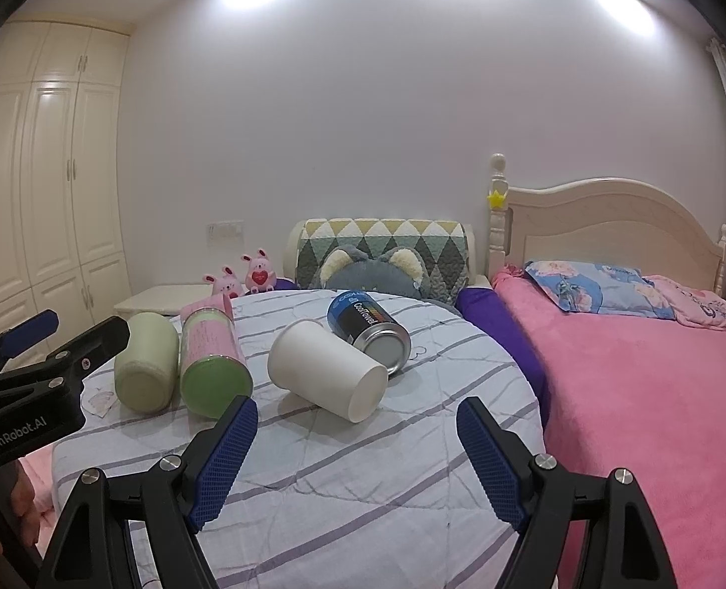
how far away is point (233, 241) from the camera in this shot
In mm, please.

1465 millimetres

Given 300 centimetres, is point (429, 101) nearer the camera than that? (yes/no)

yes

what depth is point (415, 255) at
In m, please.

1.071 metres

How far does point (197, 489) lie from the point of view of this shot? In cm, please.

5.9 centimetres

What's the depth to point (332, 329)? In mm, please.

360 millimetres

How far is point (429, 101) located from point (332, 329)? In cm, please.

116.8 centimetres

